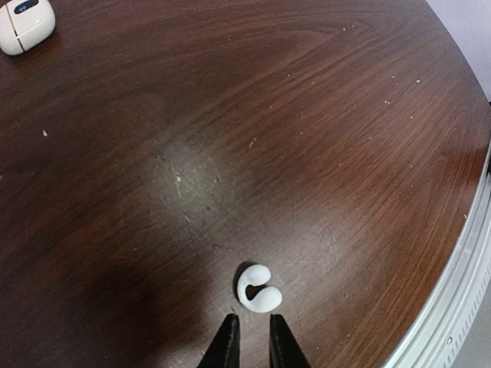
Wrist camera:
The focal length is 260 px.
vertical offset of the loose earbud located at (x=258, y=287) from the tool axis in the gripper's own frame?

2.4 cm down

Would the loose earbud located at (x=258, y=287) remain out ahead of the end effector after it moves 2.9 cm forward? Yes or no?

yes

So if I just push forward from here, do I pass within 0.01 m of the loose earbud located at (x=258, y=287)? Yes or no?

no

